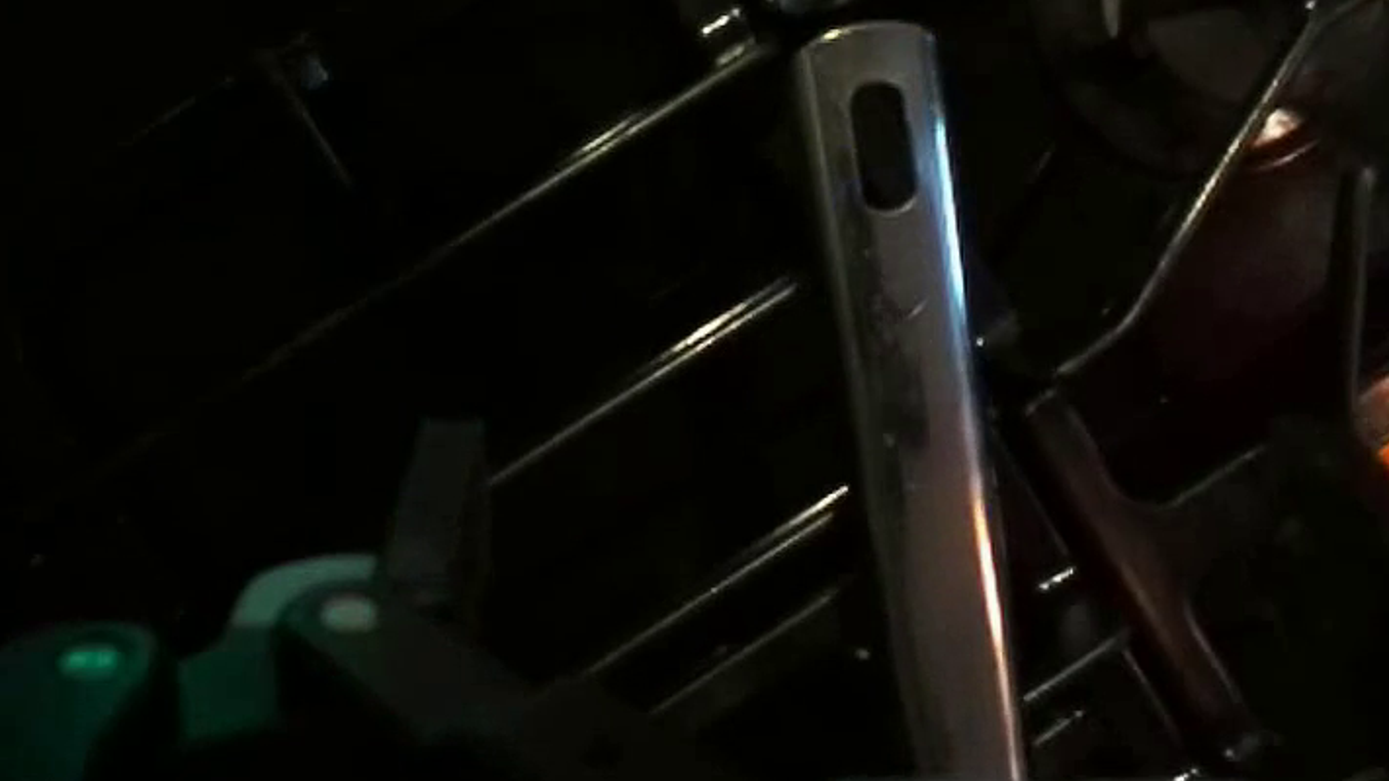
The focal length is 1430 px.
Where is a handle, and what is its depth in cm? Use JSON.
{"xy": [913, 403], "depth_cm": 26.3}
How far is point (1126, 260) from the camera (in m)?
0.364
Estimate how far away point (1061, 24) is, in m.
0.358
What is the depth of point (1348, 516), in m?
0.140
